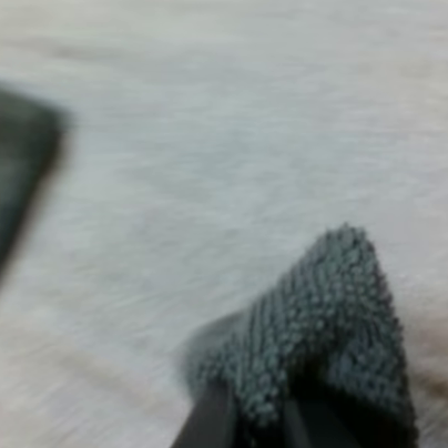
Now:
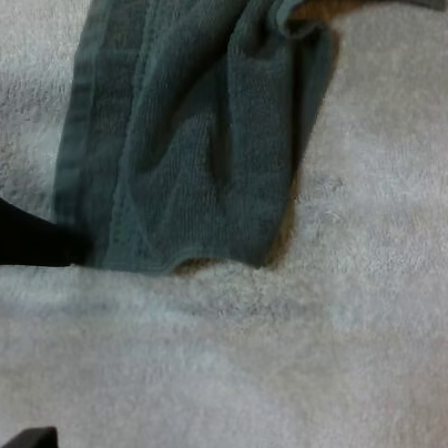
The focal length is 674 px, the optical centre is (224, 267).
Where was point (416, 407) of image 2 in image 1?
out of view
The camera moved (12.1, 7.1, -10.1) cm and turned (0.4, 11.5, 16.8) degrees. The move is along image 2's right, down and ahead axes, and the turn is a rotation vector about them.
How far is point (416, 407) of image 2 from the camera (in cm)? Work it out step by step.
In image 1: out of view, so can't triangulate
Depth ≈ 36.9 cm
